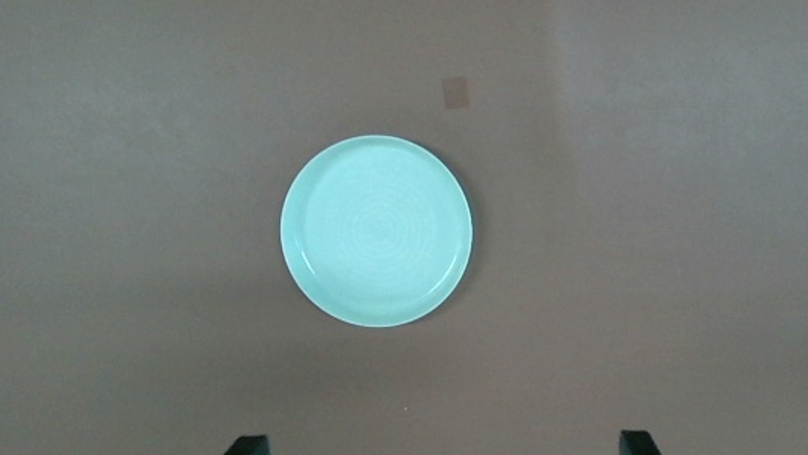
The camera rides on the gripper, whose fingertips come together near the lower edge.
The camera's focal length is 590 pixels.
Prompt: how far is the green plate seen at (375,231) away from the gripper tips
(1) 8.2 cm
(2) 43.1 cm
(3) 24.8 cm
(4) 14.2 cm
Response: (2)

